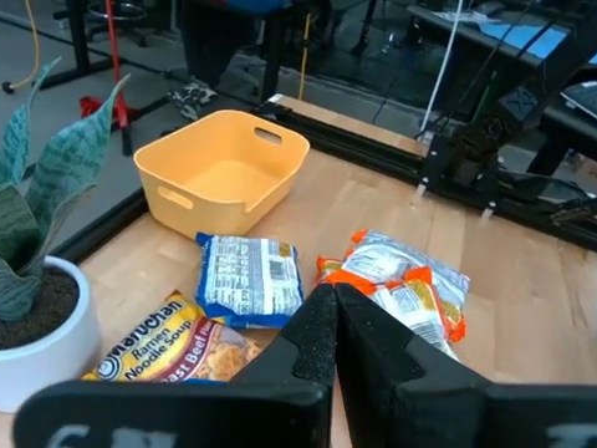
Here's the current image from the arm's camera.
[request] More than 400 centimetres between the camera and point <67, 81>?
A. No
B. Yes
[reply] A. No
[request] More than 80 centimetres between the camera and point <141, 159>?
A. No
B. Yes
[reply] A. No
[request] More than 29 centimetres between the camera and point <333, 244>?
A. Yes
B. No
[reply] A. Yes
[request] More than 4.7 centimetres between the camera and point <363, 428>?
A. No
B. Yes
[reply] B. Yes
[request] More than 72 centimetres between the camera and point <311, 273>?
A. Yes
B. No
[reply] B. No
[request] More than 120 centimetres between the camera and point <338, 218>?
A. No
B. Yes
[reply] A. No
